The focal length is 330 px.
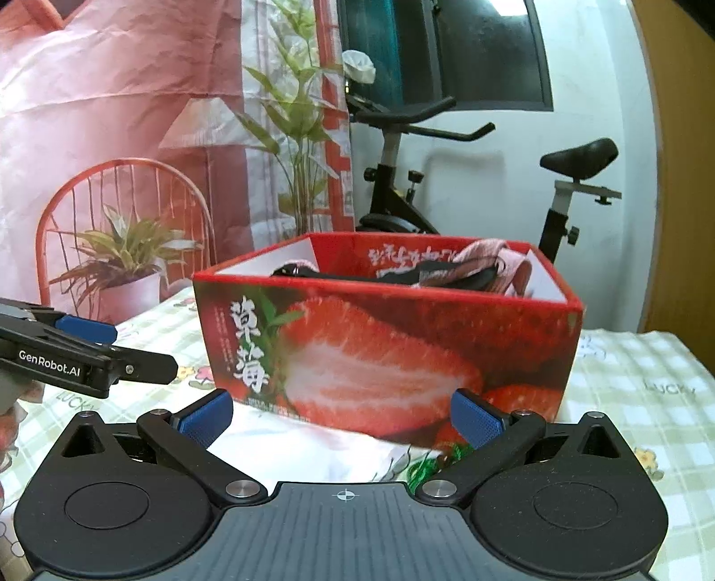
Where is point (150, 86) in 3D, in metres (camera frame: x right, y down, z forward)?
(-0.397, -0.471, 0.490)

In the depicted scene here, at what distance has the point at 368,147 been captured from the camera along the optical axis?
122.4cm

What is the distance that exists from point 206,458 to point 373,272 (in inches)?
15.44

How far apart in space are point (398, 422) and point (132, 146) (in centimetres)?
67.5

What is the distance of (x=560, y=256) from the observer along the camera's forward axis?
100.1cm

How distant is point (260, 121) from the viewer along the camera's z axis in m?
0.726

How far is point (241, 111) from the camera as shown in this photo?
0.676 metres

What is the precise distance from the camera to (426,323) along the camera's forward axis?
0.202m

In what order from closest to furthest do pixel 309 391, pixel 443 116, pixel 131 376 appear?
1. pixel 131 376
2. pixel 309 391
3. pixel 443 116

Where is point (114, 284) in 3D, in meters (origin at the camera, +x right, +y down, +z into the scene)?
(-0.453, -0.056, 0.553)

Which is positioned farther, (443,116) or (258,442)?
(443,116)

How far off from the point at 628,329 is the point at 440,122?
101.2cm

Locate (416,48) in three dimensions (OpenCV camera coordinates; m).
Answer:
(0.355, -1.253, 1.184)

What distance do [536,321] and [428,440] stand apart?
0.121 metres

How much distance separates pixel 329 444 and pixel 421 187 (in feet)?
4.111

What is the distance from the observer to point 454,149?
1.138m

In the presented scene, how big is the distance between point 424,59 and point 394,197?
0.818 meters

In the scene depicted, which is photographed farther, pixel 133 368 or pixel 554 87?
pixel 554 87

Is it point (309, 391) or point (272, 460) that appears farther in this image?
point (309, 391)

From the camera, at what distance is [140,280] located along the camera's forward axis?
599 mm

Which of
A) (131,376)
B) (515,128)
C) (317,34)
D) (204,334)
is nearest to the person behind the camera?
(131,376)

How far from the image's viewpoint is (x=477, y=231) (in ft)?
3.888

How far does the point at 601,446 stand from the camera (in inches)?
2.51
